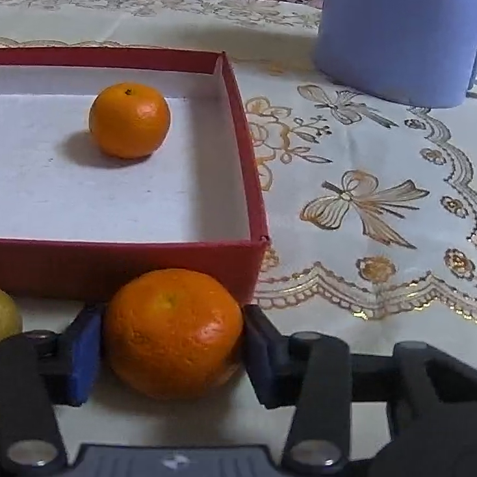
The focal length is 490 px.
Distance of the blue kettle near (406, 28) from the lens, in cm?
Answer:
approximately 33 centimetres
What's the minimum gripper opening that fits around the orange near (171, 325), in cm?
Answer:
approximately 4 centimetres
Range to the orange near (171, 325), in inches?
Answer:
approximately 5 inches
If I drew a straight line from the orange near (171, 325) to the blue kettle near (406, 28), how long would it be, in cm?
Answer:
approximately 32 centimetres
